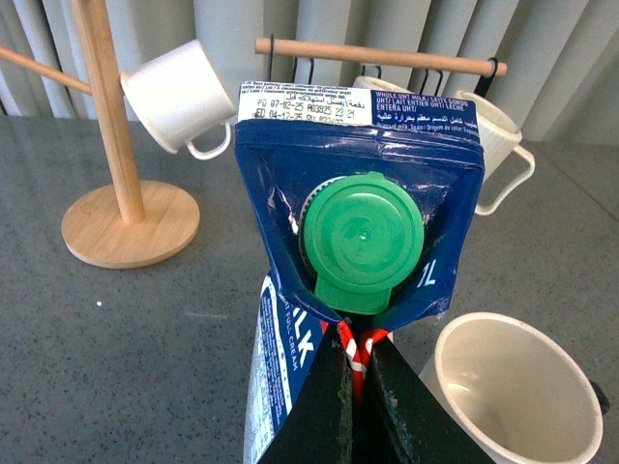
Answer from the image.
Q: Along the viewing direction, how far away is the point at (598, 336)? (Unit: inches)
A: Roughly 14.6in.
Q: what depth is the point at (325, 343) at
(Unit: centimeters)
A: Roughly 8.2cm.
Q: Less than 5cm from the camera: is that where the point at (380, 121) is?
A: No.
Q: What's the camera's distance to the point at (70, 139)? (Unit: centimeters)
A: Roughly 50.1cm.
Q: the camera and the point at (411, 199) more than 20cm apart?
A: No.
